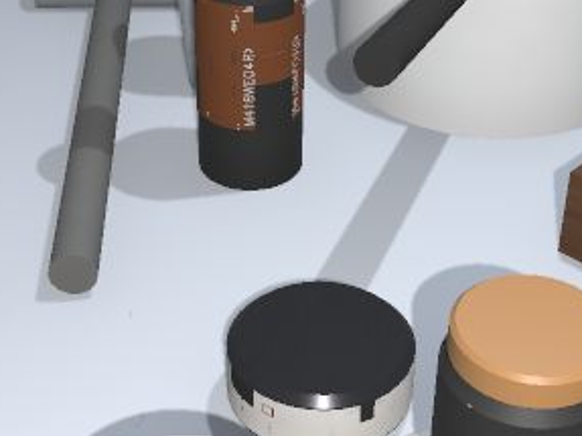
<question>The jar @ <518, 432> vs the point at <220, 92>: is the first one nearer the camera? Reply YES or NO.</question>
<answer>YES</answer>
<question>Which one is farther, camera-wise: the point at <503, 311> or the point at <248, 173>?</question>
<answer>the point at <248, 173></answer>
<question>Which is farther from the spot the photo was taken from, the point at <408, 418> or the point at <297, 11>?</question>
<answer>the point at <297, 11></answer>
